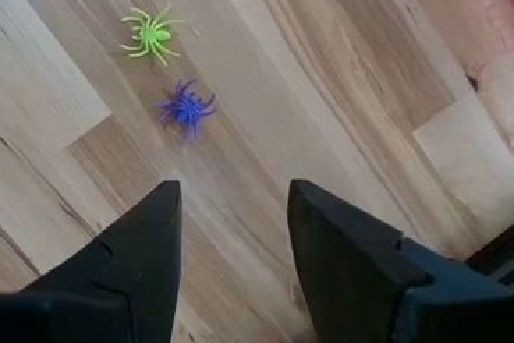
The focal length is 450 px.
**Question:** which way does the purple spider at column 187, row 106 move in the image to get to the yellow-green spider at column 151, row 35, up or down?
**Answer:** up

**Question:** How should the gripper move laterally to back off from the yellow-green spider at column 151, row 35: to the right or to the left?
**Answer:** right

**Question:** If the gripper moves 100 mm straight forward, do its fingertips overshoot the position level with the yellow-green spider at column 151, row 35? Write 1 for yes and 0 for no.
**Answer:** 0

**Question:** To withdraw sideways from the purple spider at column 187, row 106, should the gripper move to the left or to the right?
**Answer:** right

